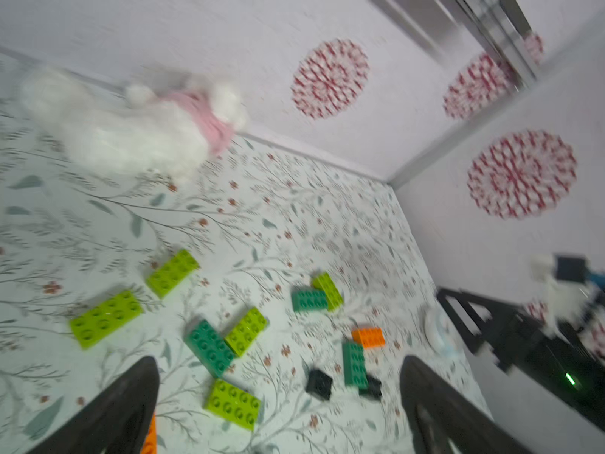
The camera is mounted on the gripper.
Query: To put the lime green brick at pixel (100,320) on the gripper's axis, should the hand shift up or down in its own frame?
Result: down
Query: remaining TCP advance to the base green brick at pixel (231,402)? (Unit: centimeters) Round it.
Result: 12 cm
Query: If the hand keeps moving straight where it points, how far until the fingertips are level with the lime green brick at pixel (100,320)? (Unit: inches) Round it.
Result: 6 in
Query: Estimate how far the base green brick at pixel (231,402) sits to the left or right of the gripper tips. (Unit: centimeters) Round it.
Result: left 6 cm
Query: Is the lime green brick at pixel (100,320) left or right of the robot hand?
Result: left
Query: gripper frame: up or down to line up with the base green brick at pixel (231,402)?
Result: down
